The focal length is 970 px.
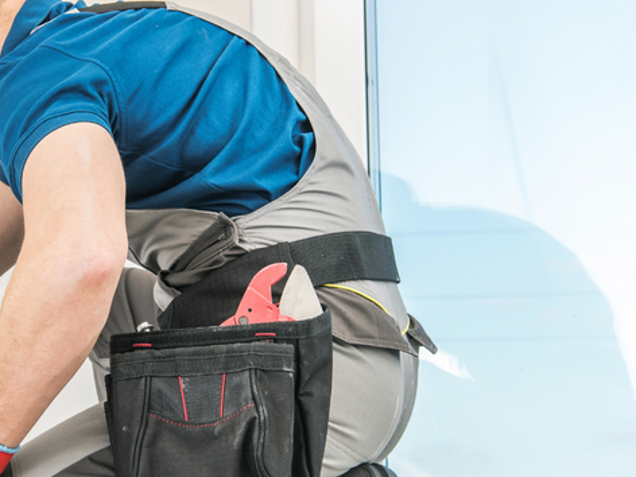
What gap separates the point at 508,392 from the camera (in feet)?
5.44

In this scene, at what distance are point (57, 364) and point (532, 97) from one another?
1098 mm

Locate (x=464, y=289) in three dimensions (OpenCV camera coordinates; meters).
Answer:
(0.25, 0.09, 1.70)

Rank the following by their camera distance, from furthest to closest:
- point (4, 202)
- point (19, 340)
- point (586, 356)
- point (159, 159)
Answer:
point (586, 356), point (4, 202), point (159, 159), point (19, 340)

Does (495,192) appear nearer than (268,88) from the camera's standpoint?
No

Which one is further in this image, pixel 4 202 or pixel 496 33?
pixel 496 33

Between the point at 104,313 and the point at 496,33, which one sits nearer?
the point at 104,313

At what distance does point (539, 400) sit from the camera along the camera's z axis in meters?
1.65

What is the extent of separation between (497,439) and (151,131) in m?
0.90

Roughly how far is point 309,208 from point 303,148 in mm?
81

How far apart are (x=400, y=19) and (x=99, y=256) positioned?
107 cm

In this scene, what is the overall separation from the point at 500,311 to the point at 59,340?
966 mm

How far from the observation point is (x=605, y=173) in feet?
5.53

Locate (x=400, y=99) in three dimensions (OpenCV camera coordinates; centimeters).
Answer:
(14, -25, 178)

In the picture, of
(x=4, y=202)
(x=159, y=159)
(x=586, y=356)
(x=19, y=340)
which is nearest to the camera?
(x=19, y=340)

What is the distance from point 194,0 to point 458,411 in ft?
2.83

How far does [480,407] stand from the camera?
166 cm

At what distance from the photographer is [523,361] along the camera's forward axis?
1.66 metres

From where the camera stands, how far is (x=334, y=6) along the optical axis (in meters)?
1.77

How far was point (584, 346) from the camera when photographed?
1.65 meters

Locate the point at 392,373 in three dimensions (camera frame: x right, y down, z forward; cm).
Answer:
(8, 15, 110)

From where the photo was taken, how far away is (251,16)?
1746 millimetres

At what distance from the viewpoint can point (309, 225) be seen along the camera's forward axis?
1081 millimetres
